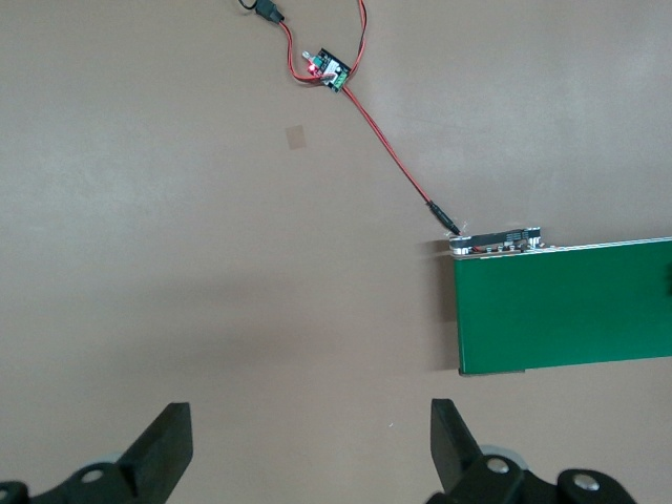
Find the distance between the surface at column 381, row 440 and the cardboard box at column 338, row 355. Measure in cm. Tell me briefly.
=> No cardboard box in view, so I can't say.
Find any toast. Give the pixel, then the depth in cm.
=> I can't see the toast here.
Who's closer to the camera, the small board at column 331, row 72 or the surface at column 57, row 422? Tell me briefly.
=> The small board at column 331, row 72 is the nearer one.
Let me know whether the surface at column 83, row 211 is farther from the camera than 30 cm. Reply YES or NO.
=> YES
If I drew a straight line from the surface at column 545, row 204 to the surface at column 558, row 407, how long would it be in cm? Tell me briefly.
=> Around 29.9 cm, point to point.
